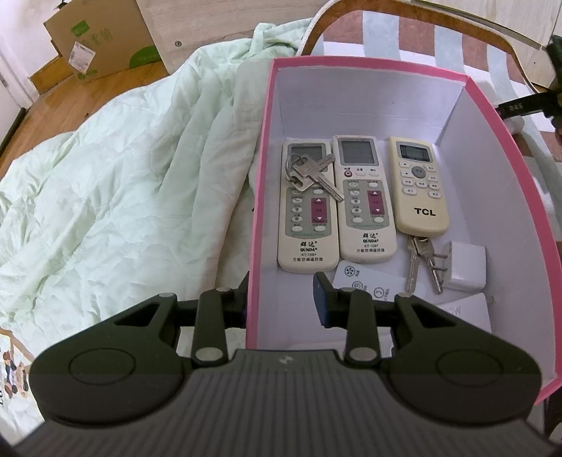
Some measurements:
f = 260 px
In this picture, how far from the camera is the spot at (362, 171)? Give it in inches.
9.6 inches, roughly.
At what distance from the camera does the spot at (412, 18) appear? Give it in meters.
Approximately 0.298 meters.
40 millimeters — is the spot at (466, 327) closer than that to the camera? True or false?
false
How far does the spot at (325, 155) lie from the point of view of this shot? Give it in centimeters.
Its depth is about 25.7 centimeters.
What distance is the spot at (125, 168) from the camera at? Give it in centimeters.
27.5 centimeters from the camera.
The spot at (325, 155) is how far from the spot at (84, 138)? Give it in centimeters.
Around 43.2 centimeters, point to point.
